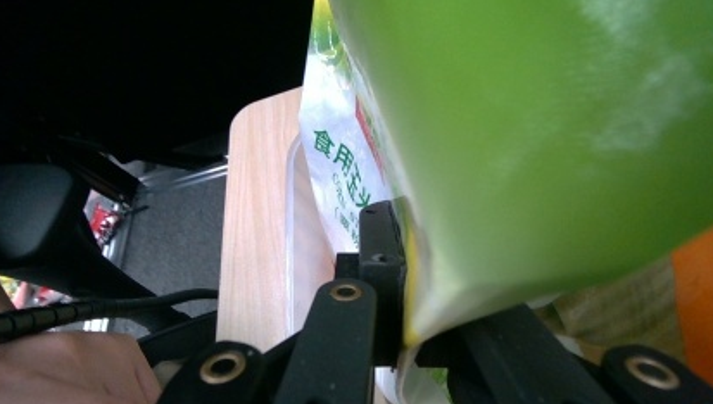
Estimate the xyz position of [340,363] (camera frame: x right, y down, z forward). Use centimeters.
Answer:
(-0.2, 2.4, 5.5)

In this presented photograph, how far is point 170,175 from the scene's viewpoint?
128.7 centimetres

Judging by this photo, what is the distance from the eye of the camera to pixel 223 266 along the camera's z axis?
27.4 cm

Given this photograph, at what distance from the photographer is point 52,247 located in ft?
0.915

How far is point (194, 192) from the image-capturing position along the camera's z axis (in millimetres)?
1225

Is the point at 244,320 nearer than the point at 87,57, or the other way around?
the point at 244,320

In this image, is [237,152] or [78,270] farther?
[78,270]

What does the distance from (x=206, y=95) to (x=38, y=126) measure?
466 mm

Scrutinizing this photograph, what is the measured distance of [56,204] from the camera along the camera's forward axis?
28.7 cm

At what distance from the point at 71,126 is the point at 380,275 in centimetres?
122.6

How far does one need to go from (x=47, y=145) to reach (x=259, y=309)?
1109mm

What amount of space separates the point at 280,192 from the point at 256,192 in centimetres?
2.2

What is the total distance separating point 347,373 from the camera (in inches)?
2.08

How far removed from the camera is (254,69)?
89.2 centimetres

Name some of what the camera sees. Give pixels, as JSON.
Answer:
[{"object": "green bag", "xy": [544, 144]}, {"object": "white bag", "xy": [337, 170]}]

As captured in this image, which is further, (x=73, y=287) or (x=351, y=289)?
(x=73, y=287)

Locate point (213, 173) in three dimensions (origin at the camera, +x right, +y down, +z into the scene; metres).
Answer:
(-0.472, -0.094, 1.238)

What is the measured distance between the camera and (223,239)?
286 mm
